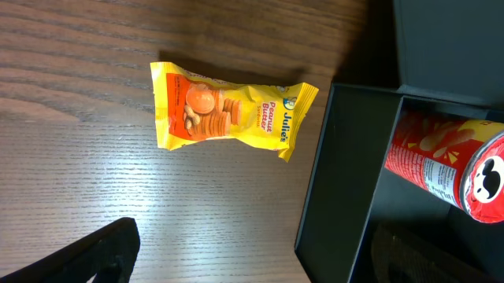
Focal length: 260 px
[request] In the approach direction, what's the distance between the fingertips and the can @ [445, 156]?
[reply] The can @ [445, 156]: 86 millimeters.
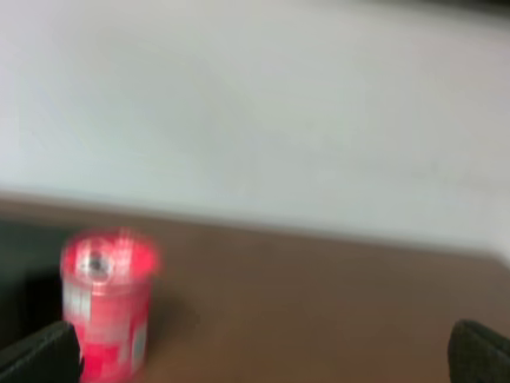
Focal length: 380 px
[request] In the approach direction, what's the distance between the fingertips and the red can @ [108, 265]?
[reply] The red can @ [108, 265]: 182 millimeters.
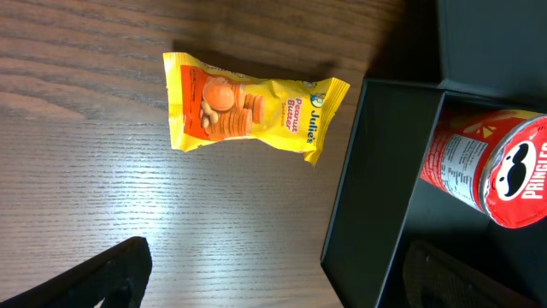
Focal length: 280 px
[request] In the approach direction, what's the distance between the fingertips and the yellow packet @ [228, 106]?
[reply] The yellow packet @ [228, 106]: 103 millimeters.
